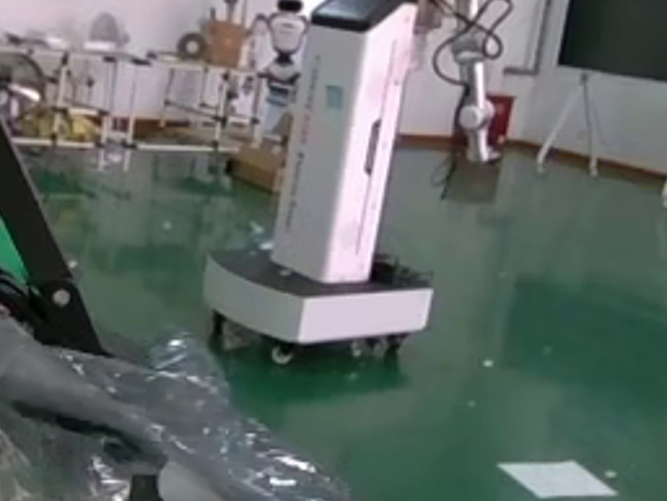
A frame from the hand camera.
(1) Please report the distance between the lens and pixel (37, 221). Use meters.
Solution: 0.255 m
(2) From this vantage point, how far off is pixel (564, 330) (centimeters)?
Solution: 454.7 cm
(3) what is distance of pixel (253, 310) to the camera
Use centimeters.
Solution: 340.7 cm
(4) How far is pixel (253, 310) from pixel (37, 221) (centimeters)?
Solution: 316.5 cm
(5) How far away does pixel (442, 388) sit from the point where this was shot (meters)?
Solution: 3.552 m
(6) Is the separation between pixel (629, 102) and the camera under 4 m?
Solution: no
